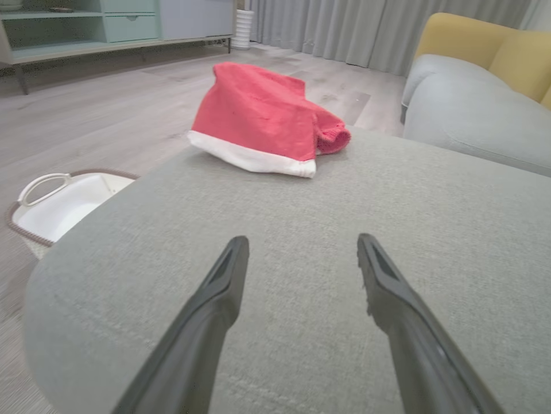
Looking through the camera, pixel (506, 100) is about 99.8 cm away.
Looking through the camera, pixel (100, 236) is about 25.2 cm away.
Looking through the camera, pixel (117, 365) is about 18.7 cm away.
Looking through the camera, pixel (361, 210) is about 27.9 cm away.
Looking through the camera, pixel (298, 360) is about 17.6 cm away.
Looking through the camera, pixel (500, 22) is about 278.4 cm away.
